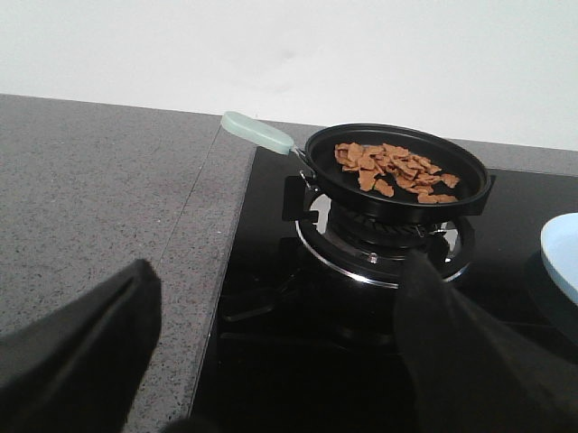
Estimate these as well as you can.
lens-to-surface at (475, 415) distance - 80 mm
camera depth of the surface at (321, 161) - 426 mm
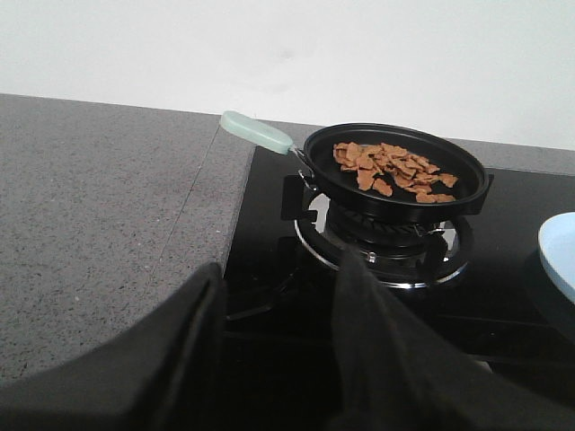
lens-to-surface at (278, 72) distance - 649 mm
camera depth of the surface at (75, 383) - 63 mm
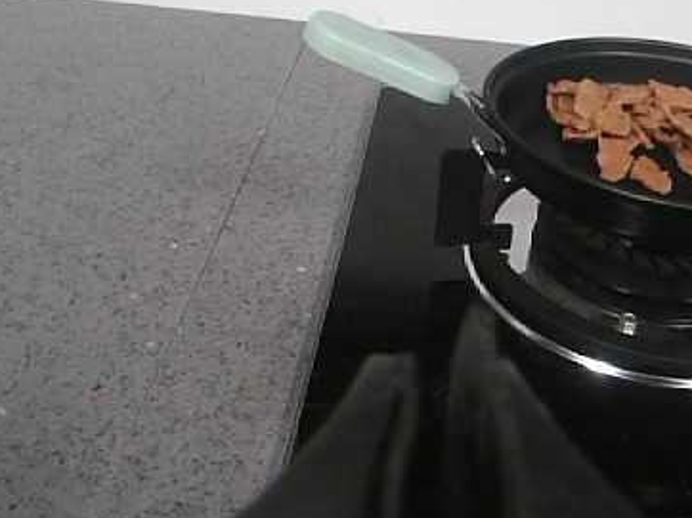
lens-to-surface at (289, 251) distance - 456 mm
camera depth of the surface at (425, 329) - 408 mm
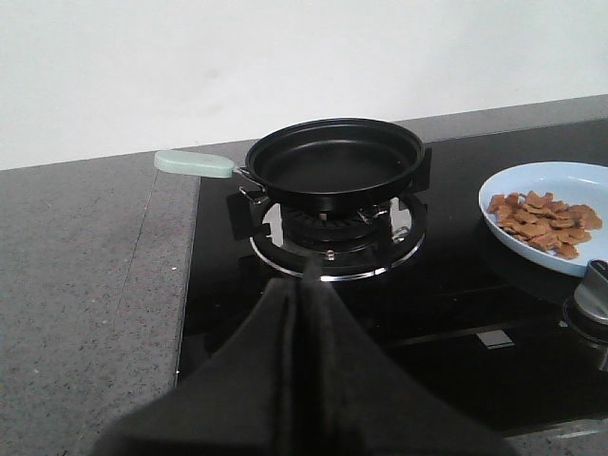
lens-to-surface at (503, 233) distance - 411 mm
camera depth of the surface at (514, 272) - 403 mm
